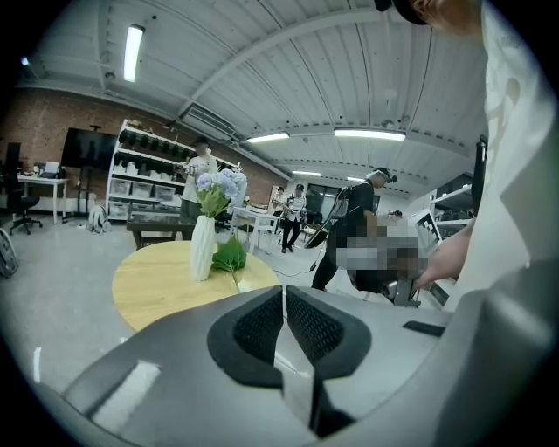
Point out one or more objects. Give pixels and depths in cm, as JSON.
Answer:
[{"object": "vase", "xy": [202, 246], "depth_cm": 35.2}]

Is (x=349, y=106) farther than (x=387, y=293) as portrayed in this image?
Yes

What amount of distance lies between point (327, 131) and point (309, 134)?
423 millimetres

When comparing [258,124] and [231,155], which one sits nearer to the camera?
[258,124]

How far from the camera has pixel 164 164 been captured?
83.51 inches

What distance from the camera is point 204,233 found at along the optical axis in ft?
1.160

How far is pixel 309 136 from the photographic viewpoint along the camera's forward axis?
296.6 cm

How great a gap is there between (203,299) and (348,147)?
3.869m

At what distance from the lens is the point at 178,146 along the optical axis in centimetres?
220.3

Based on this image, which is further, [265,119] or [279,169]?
[279,169]

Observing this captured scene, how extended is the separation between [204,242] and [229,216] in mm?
3222

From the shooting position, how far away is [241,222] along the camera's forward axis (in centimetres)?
256.8

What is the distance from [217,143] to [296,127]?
241.9cm

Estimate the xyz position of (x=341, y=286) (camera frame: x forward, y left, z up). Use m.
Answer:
(1.929, -0.985, -1.066)

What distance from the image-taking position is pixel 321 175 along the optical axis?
490.2cm

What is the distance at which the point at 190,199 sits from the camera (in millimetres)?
1563

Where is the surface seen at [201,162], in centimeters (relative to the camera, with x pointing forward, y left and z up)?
(153.6, 108.6, 80.0)

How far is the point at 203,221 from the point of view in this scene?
0.353m
